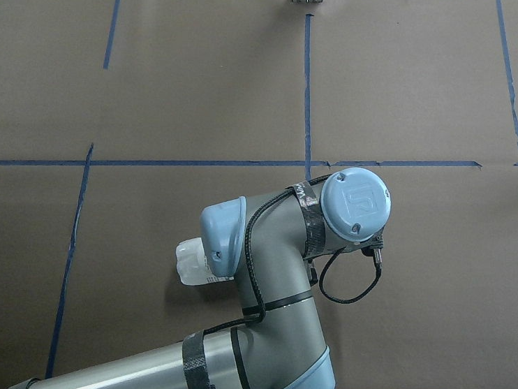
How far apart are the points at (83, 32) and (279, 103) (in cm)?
43.7
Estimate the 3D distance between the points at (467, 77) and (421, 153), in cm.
20.7
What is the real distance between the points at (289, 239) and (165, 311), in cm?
39.7
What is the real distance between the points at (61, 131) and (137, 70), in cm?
18.7
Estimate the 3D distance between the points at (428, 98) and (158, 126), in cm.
52.0
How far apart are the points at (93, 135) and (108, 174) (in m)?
0.09
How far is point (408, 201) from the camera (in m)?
0.87
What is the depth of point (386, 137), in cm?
92.2
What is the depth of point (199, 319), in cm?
79.6
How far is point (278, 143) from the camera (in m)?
0.91
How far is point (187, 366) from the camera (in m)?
0.46
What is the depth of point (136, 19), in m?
1.01
